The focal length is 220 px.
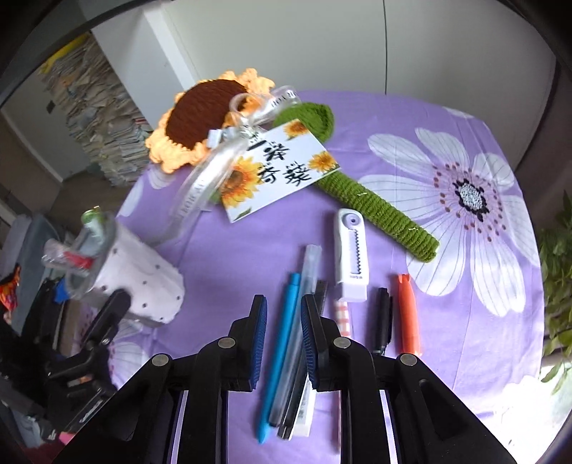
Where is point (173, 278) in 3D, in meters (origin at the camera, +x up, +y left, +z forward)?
(-0.031, 0.098, 0.176)

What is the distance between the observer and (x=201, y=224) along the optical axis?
0.725ft

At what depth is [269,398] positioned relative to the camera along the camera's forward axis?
13.0 centimetres

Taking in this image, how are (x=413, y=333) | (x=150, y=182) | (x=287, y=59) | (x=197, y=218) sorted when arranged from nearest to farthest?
(x=413, y=333)
(x=197, y=218)
(x=150, y=182)
(x=287, y=59)

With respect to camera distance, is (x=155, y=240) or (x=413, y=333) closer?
(x=413, y=333)

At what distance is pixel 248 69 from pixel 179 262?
30.5cm

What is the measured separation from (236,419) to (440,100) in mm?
720

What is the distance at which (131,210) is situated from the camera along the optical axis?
0.268 metres

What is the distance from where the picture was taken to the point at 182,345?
6.54 inches

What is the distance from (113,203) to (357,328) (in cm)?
162.4

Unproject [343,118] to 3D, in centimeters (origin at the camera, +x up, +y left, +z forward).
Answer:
(17.0, -8.0, 25.6)

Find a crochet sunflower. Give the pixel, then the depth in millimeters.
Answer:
[203,117], 225 millimeters

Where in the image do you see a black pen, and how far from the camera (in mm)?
(382, 321), 141 mm

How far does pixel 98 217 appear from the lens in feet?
0.330

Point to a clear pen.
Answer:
[309,273]

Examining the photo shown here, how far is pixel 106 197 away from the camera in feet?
4.057

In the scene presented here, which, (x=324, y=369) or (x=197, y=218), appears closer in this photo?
(x=324, y=369)

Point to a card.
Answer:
[279,171]

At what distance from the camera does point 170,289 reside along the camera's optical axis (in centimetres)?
16.8

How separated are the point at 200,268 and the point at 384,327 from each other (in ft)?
0.546

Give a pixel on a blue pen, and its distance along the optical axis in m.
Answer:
(282,342), 0.147 m

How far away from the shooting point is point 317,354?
0.073 meters

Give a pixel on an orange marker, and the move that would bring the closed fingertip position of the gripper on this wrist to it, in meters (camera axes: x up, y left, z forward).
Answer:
(407, 317), offset (-0.016, -0.087, 0.005)
